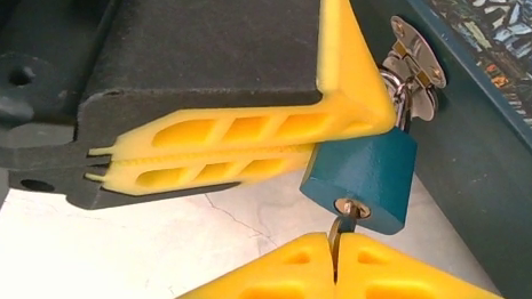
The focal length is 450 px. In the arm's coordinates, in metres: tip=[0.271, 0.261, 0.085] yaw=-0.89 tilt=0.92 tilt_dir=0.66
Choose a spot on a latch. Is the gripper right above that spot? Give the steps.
Latch: pixel (413, 61)
Where the gripper would land: (335, 259)
Gap right in the image ≈ 0.022 m
Gap up in the image ≈ 0.051 m
Image right, in the arm's axes = (cos(yaw), sin(yaw)) = (cos(-0.89), sin(-0.89)) = (0.629, -0.777)
Image up, in the arm's axes = (-sin(yaw), cos(yaw)) = (0.777, 0.629)
Move = gap right · image right + gap up · image up = 0.022 · (0.629, -0.777) + 0.051 · (0.777, 0.629) = (0.053, 0.015) m
New position = tip + move = (0.271, 0.261) + (0.053, 0.015) = (0.324, 0.276) m
Distance to move = √(0.053² + 0.015²) = 0.055 m
Lined up (within 0.02 m)? 0.055 ≥ 0.02, so no
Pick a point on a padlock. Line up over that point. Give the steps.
Padlock: pixel (363, 171)
Where the gripper would land: (335, 259)
Gap right in the image ≈ 0.007 m
Gap up in the image ≈ 0.018 m
Image right, in the arm's axes = (cos(yaw), sin(yaw)) = (cos(-0.89), sin(-0.89)) = (0.629, -0.777)
Image up, in the arm's axes = (-sin(yaw), cos(yaw)) = (0.777, 0.629)
Move = gap right · image right + gap up · image up = 0.007 · (0.629, -0.777) + 0.018 · (0.777, 0.629) = (0.018, 0.006) m
New position = tip + move = (0.271, 0.261) + (0.018, 0.006) = (0.289, 0.267) m
Distance to move = √(0.018² + 0.006²) = 0.019 m
Lined up to begin with (within 0.02 m)? 0.019 < 0.02, so yes
